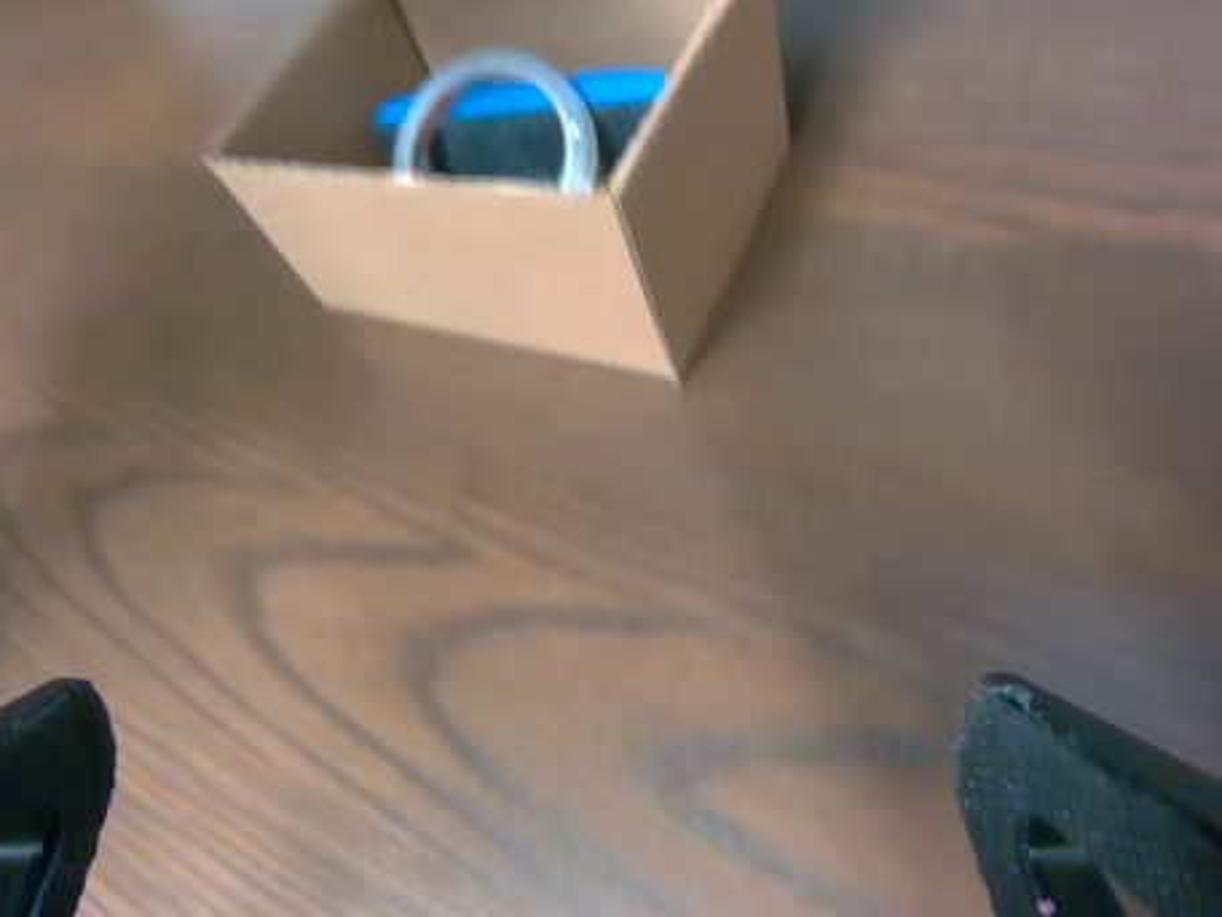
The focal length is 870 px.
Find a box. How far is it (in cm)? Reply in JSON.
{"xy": [502, 261], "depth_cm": 32.3}
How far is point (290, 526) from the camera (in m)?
0.367
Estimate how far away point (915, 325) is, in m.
0.318
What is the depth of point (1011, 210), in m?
0.331
